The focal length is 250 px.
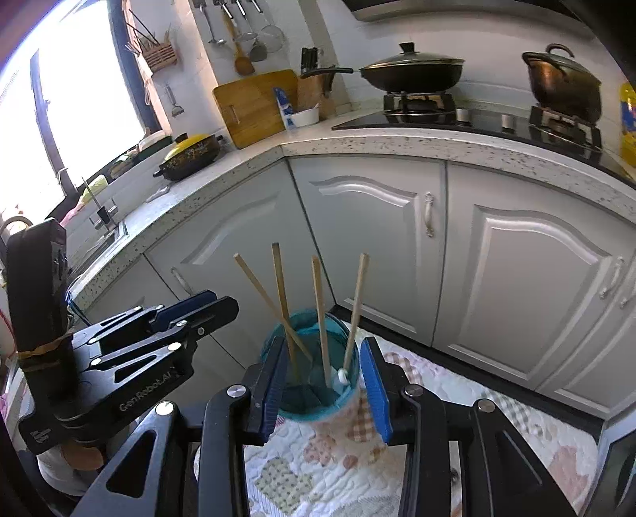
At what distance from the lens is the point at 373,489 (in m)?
0.223

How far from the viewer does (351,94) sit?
86.5cm

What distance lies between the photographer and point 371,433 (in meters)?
0.284

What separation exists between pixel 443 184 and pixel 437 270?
0.232 m

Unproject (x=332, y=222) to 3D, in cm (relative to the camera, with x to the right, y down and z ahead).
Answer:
(3.5, -17.9, 71.9)

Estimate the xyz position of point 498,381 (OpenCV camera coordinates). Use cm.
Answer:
(60.8, 34.2, 62.7)

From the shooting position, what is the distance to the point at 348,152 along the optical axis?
1.562ft

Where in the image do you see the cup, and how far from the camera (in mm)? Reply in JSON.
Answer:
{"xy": [314, 398], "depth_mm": 257}

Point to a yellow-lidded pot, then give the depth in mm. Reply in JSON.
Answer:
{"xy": [191, 155], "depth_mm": 681}

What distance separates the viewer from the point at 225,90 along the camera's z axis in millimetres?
635

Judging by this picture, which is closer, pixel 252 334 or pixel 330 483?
pixel 330 483

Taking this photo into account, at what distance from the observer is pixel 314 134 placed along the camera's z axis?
1.879 ft

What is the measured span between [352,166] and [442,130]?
0.227 meters

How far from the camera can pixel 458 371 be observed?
0.716 meters

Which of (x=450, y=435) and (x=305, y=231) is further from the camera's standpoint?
(x=305, y=231)

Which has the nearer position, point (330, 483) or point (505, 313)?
point (330, 483)

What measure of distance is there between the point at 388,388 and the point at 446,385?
290mm

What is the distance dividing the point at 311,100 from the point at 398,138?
616 millimetres

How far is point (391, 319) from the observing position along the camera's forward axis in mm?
866
